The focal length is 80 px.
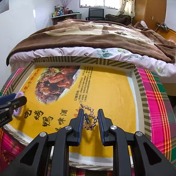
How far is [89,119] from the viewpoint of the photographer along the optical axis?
0.124 metres

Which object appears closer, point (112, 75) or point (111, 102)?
point (111, 102)

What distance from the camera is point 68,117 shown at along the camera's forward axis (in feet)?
0.478

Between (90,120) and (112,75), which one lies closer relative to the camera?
(90,120)

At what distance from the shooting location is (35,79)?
0.702ft

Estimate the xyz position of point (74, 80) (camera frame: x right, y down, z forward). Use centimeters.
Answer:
(-3.2, -1.8, 20.3)

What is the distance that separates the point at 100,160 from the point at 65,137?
3.58 inches

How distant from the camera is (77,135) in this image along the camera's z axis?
6.6 centimetres

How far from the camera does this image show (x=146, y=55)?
412 millimetres

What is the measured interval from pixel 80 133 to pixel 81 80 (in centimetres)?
14.5

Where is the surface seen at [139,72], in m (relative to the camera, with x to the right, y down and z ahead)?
(0.166, -0.052, 0.231)

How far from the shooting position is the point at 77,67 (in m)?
0.236

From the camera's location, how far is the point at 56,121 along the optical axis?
141 mm

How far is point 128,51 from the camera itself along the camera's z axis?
0.417 metres

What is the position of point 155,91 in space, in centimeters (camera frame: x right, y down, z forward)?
(19.3, 0.7, 18.2)

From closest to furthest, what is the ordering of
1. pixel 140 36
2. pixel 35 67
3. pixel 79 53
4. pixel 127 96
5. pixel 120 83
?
pixel 127 96 < pixel 120 83 < pixel 35 67 < pixel 79 53 < pixel 140 36

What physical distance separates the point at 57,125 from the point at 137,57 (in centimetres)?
46.4

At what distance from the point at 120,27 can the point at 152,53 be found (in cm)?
101.4

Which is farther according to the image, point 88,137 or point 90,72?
point 90,72

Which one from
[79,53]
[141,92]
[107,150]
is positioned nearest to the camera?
[107,150]

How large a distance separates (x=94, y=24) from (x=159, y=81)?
1.241 meters

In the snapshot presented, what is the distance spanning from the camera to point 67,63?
0.779 feet

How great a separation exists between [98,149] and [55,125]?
8.6cm
